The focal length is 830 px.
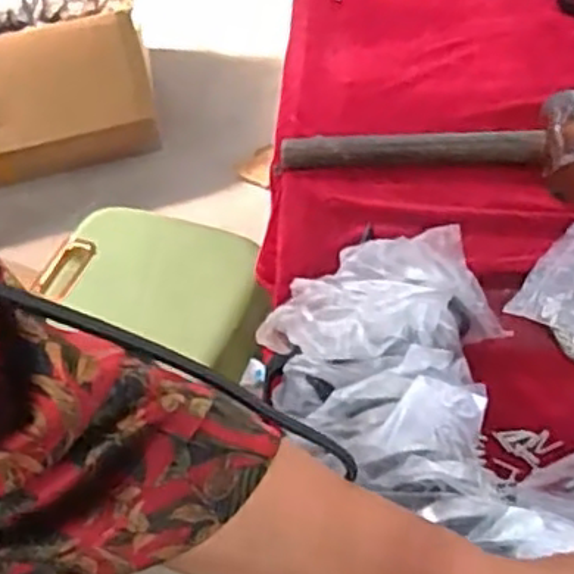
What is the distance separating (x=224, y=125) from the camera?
6.677 ft

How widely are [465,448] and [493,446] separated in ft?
0.225

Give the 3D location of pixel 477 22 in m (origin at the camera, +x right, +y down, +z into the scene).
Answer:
(0.218, -0.301, 0.962)

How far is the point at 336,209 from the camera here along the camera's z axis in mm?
767

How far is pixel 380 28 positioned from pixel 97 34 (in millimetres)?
896

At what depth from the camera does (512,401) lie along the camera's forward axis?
2.035ft

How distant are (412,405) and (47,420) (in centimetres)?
26.4

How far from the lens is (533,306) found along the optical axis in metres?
0.657

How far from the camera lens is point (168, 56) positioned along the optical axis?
7.168ft

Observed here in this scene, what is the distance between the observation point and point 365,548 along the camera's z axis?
372mm

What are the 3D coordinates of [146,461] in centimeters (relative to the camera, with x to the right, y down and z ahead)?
(-6.0, 7.5, 35.1)

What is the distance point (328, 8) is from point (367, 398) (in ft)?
2.098

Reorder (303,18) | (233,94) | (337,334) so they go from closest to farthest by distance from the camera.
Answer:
1. (337,334)
2. (303,18)
3. (233,94)

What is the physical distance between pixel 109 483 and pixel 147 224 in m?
0.857

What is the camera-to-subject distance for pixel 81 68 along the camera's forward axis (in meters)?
1.730

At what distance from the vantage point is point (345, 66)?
93.4 centimetres

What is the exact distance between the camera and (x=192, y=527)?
0.363 meters

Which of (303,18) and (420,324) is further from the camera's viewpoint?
(303,18)

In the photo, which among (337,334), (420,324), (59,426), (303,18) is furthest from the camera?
(303,18)

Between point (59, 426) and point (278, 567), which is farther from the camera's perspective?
point (278, 567)

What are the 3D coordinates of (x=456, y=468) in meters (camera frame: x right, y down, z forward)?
(0.103, 0.111, 0.503)

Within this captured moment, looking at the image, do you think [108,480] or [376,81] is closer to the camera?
[108,480]

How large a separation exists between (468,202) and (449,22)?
29.8 centimetres
